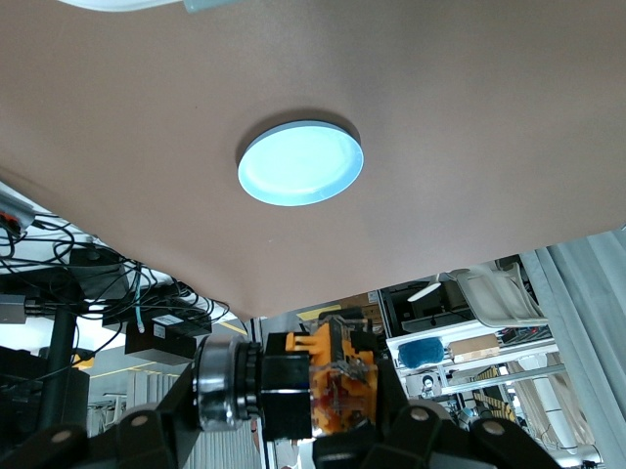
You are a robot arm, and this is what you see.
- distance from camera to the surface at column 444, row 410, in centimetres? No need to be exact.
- About 13 cm
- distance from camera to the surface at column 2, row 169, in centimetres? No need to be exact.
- About 48 cm
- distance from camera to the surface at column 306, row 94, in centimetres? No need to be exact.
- About 46 cm
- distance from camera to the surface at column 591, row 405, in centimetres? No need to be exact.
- About 160 cm
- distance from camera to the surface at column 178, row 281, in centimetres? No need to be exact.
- About 88 cm
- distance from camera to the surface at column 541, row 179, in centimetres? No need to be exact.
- About 74 cm
